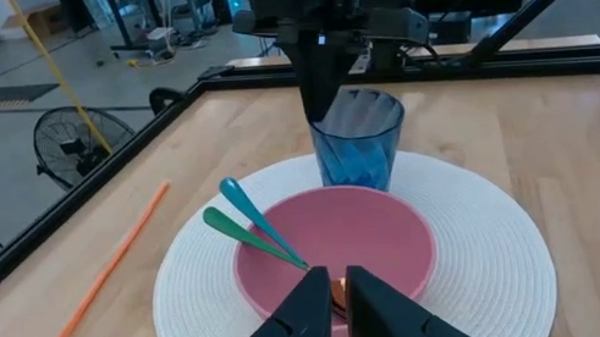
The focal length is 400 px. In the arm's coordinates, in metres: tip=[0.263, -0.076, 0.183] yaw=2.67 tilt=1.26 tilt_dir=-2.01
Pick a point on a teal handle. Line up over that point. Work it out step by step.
Teal handle: pixel (254, 241)
Where the gripper would land: below the picture
Error right in the picture ≈ -0.057 m
Error up in the picture ≈ 0.158 m
Picture right, in the arm's axes = (cos(yaw), sin(yaw)) = (cos(2.67), sin(2.67)) = (-0.891, 0.454)
Picture up, in the arm's axes = (-sin(yaw), cos(yaw)) = (-0.454, -0.891)
Move = error right · picture right + error up · picture up = -0.057 · (-0.891, 0.454) + 0.158 · (-0.454, -0.891) = (-0.021, -0.167) m
Goal = tip + move = (0.263, -0.076) + (-0.021, -0.167) = (0.242, -0.243) m
Length of the move = √((-0.021)² + (-0.167)²) = 0.168 m
Lined up to begin with (within 0.02 m)? 0.168 ≥ 0.02, so no
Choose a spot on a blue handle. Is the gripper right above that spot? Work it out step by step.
Blue handle: pixel (248, 211)
Where the gripper would land: below the picture
Error right in the picture ≈ -0.063 m
Error up in the picture ≈ 0.186 m
Picture right, in the arm's axes = (cos(yaw), sin(yaw)) = (cos(2.67), sin(2.67)) = (-0.891, 0.454)
Picture up, in the arm's axes = (-sin(yaw), cos(yaw)) = (-0.454, -0.891)
Move = error right · picture right + error up · picture up = -0.063 · (-0.891, 0.454) + 0.186 · (-0.454, -0.891) = (-0.028, -0.194) m
Goal = tip + move = (0.263, -0.076) + (-0.028, -0.194) = (0.235, -0.270) m
Length of the move = √((-0.028)² + (-0.194)²) = 0.196 m
Lined up (within 0.02 m)? 0.196 ≥ 0.02, so no
